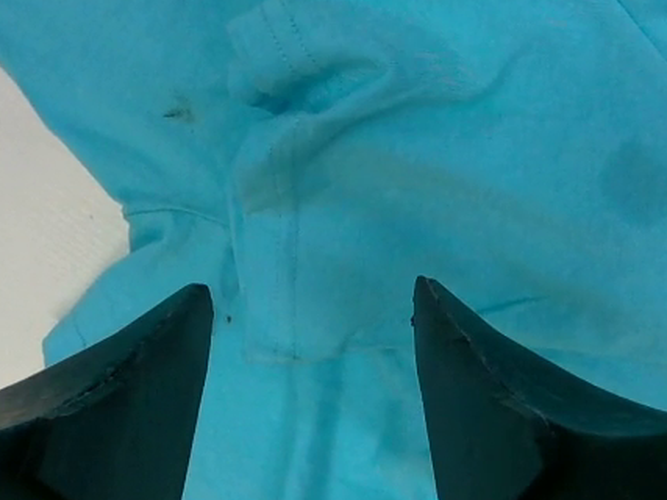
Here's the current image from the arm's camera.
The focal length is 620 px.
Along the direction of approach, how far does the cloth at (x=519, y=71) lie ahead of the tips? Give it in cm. Approx. 7.0 centimetres.
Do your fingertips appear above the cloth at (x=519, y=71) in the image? No.
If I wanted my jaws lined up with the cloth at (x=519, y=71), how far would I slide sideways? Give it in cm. Around 6.2 centimetres to the right.
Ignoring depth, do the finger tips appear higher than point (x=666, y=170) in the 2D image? No.
